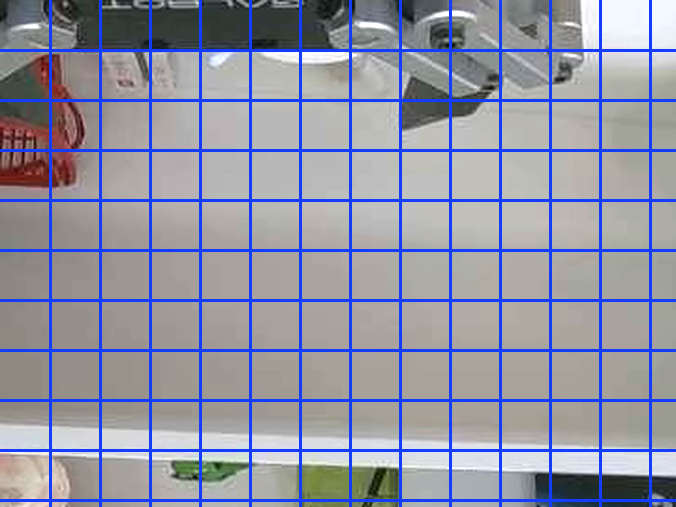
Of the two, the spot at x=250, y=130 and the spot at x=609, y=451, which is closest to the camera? spot at x=609, y=451
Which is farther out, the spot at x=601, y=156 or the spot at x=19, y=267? spot at x=601, y=156
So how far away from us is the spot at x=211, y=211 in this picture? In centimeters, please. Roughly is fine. 72
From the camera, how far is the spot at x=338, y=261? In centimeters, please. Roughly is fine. 74
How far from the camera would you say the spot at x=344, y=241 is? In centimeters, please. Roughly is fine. 74
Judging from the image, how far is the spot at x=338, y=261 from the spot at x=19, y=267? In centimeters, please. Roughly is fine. 31
